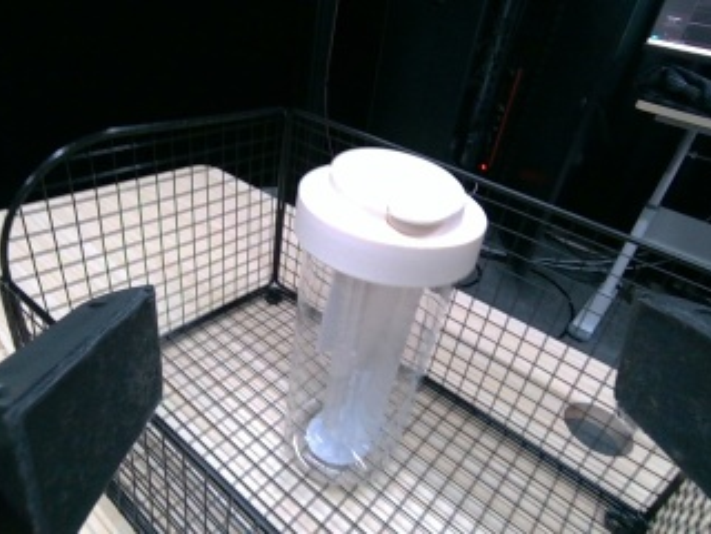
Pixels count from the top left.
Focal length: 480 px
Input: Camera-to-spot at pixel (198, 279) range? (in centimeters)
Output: 43.4 centimeters.
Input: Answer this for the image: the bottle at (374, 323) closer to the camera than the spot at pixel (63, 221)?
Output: Yes.
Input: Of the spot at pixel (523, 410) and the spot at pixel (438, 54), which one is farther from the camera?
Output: The spot at pixel (438, 54).
